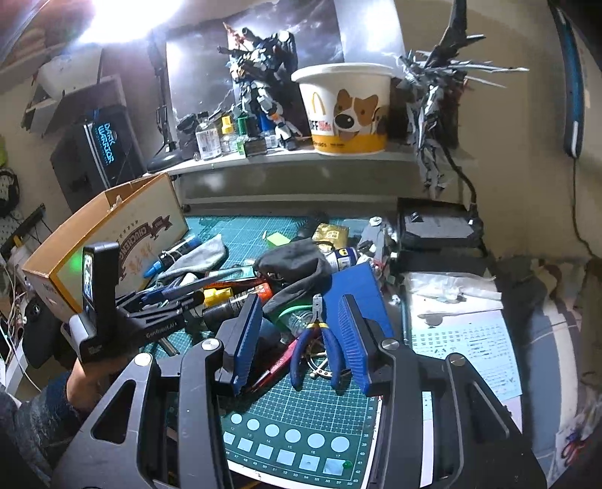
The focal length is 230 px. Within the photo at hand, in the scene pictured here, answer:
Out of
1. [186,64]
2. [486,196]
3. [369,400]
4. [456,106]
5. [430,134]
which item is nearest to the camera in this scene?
[369,400]

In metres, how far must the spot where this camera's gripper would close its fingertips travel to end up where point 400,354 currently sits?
0.07

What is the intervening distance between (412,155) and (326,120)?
15.5 cm

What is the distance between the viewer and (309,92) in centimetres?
30.5

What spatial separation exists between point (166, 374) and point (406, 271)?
320mm

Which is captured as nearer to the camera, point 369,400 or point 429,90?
point 369,400

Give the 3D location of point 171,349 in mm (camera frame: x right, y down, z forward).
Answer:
(-165, 140, 245)

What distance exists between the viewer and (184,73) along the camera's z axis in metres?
0.41

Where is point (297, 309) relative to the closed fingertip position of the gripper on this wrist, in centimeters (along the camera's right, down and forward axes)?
(-0.3, 3.9, 12.7)

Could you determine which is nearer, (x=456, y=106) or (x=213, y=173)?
(x=456, y=106)

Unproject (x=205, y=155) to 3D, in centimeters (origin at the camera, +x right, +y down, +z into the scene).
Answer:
(-20.4, -18.9, 45.7)

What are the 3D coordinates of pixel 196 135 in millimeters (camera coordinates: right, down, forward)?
(-222, -233, 433)

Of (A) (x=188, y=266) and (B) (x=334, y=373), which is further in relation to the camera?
(A) (x=188, y=266)

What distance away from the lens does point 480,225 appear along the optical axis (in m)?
0.28

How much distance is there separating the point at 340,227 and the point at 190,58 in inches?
21.88

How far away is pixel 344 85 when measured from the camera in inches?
10.51

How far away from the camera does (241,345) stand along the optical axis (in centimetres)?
7.9

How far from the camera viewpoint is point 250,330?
0.09m

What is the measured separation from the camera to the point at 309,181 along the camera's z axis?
0.52m

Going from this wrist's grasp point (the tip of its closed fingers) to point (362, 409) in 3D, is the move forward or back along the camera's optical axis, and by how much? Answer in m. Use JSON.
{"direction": "forward", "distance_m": 0.048}

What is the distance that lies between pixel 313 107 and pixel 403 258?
0.26 m

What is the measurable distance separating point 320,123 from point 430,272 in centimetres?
27.6

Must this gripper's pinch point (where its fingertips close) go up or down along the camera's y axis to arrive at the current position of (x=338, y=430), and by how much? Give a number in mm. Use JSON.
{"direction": "down", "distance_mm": 141}

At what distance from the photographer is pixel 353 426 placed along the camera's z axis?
16.4cm

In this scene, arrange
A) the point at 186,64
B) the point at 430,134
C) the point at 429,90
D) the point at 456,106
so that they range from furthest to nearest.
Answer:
the point at 186,64
the point at 456,106
the point at 430,134
the point at 429,90

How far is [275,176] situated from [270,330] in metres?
0.39

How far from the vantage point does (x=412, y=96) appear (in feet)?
0.92
